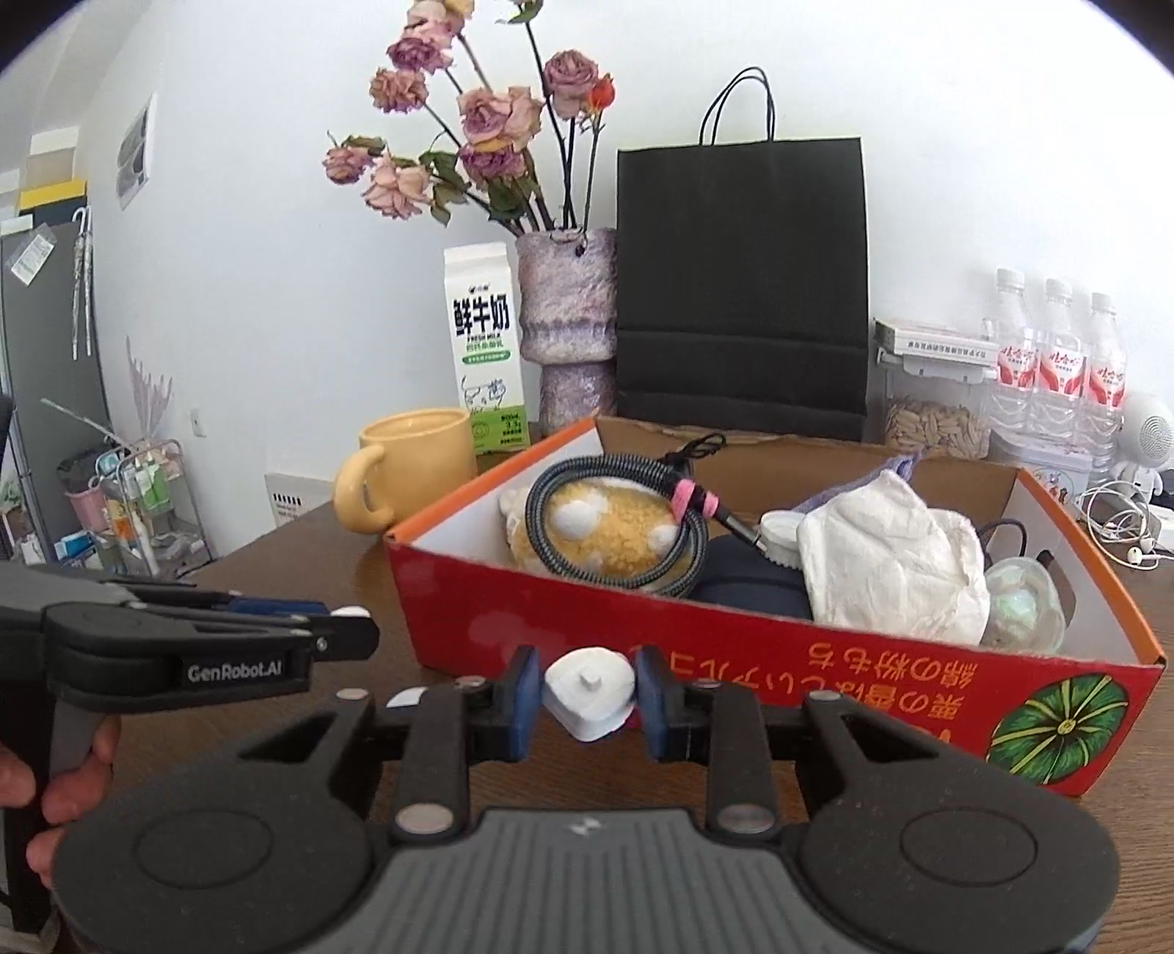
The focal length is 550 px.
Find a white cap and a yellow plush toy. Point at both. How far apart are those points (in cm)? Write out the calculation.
White cap: at (588, 690), depth ≈ 12.4 cm
Yellow plush toy: at (613, 528), depth ≈ 27.1 cm
Gap in the image plane ≈ 4.1 cm
Depth gap = 27.1 - 12.4 = 14.7 cm
Distance = √(gap in the image plane² + depth gap²) = √(4.1² + 14.7²) = 15.3 cm
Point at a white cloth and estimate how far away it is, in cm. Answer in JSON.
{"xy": [890, 564], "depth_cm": 20.3}
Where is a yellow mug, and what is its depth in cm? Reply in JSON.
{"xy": [413, 459], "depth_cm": 39.4}
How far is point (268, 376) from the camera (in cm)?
102.1
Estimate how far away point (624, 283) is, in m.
0.51
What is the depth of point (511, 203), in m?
0.52
